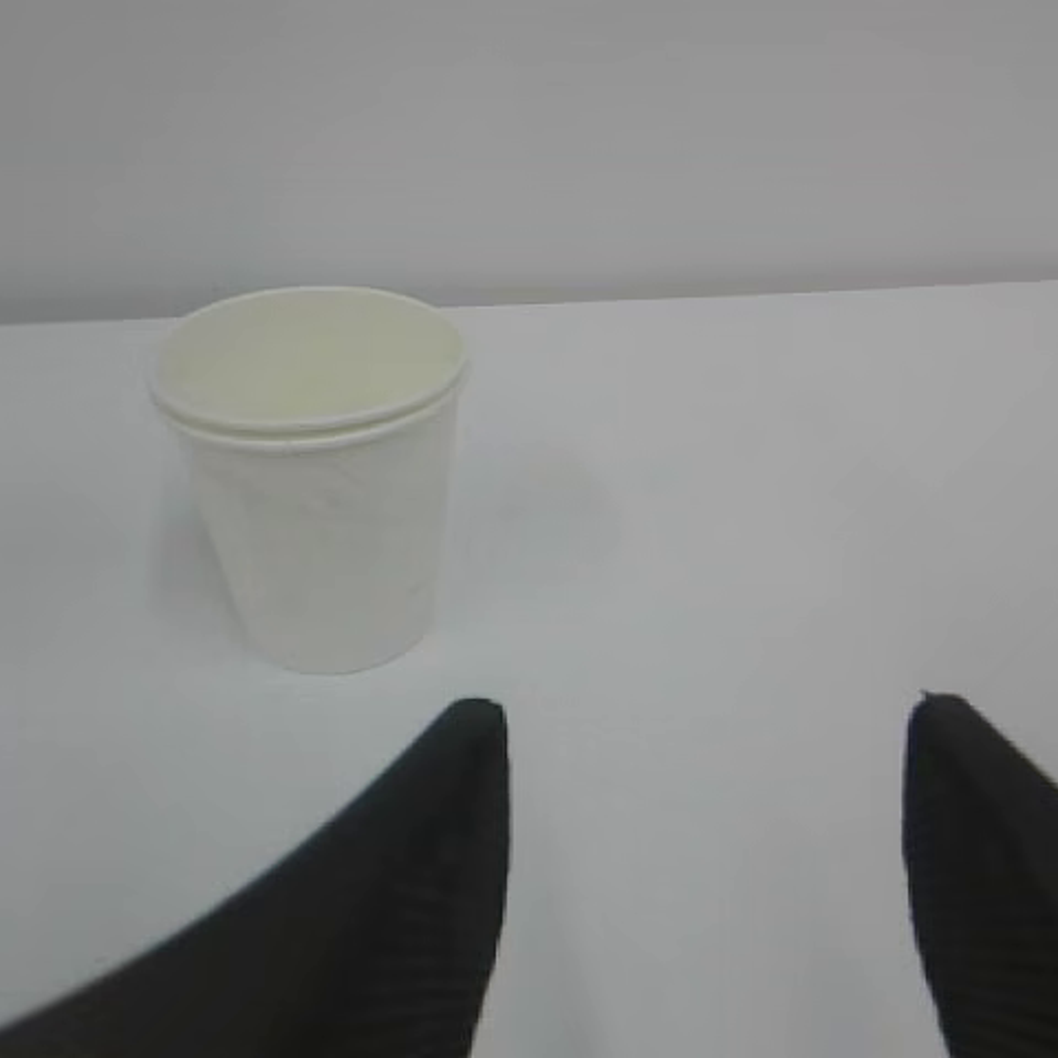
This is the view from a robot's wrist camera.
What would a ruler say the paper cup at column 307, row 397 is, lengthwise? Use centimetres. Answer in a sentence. End to end, the paper cup at column 307, row 397 spans about 10.2 cm.
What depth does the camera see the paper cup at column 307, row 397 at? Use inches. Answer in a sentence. Seen from the camera, the paper cup at column 307, row 397 lies at a depth of 11.6 in.
